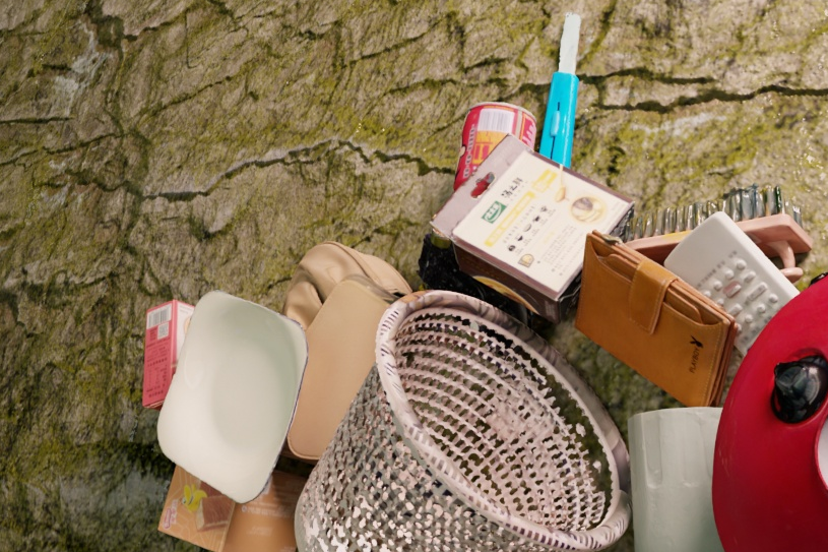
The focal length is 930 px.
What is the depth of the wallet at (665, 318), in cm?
68.4
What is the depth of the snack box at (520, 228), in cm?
76.0
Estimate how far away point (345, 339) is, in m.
0.811
